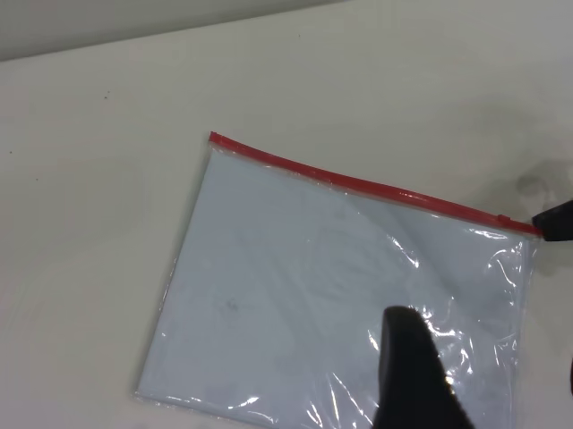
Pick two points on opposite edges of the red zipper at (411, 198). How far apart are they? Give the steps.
Real size ≈ 32.5 cm
Endpoints: (210, 140), (539, 235)
Size in the image = √((539 - 210)² + (235 - 140)²) = 342 px
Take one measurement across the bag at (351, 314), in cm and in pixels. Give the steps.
Real size ≈ 30.2 cm
Endpoints: (175, 264), (516, 361)
Size in the image = √((516 - 175)² + (361 - 264)²) = 355 px
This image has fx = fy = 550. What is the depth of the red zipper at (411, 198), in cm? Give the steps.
Depth = focal length · real size / size in the image = 550 · 32.5 / 342 = 52.3 cm
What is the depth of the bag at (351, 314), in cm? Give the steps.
Depth = focal length · real size / size in the image = 550 · 30.2 / 355 = 46.8 cm
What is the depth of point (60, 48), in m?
0.544
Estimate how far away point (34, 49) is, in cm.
53.3
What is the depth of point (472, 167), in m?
0.551
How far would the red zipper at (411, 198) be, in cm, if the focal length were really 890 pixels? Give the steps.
Depth = focal length · real size / size in the image = 890 · 32.5 / 342 = 84.6 cm
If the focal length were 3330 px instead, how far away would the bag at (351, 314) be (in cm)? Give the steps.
Depth = focal length · real size / size in the image = 3330 · 30.2 / 355 = 283.3 cm
